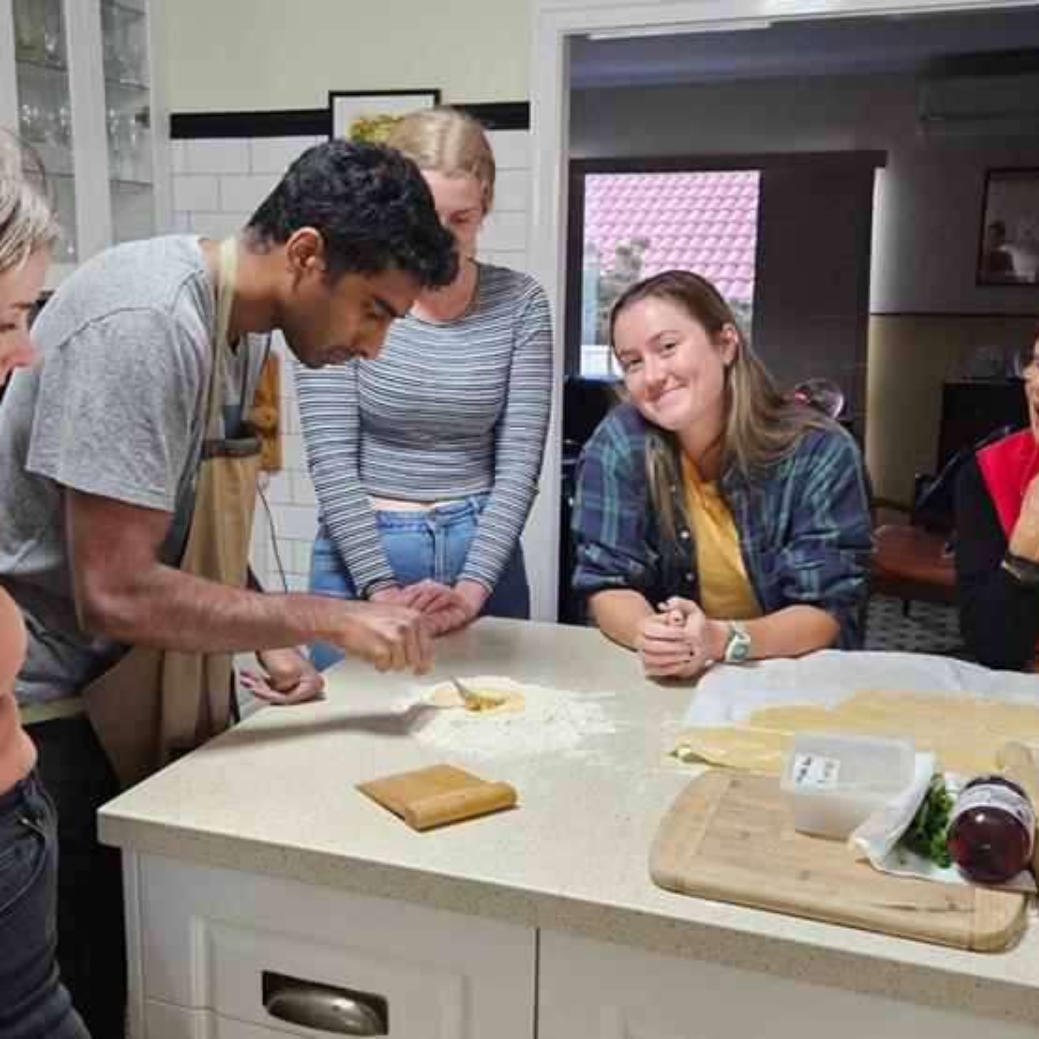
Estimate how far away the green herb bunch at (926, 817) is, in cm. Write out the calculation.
Edges: (946, 776), (908, 852)
True span: about 7.6 cm
Apparent span = sqrt((946 - 908)^2 + (852 - 776)^2) = 85 px
Focal length: about 1160 px
Distance from the camera = focal length * true span / apparent span = 1160 * 7.6 / 85 = 103.7 cm
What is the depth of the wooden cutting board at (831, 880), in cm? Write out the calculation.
Edges: (660, 825), (1027, 899)
True span: about 32.5 cm
Apparent span = sqrt((1027 - 660)^2 + (899 - 825)^2) = 374 px
Distance from the camera = focal length * true span / apparent span = 1160 * 32.5 / 374 = 100.8 cm
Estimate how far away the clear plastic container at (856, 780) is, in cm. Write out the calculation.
Edges: (781, 781), (912, 780)
True span: about 12.8 cm
Apparent span = sqrt((912 - 781)^2 + (781 - 780)^2) = 131 px
Distance from the camera = focal length * true span / apparent span = 1160 * 12.8 / 131 = 113.3 cm
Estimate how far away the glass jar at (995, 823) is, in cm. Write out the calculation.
Edges: (990, 773), (990, 886)
True span: about 9.7 cm
Apparent span = 886 - 773 = 113 px
Distance from the camera = focal length * true span / apparent span = 1160 * 9.7 / 113 = 99.6 cm
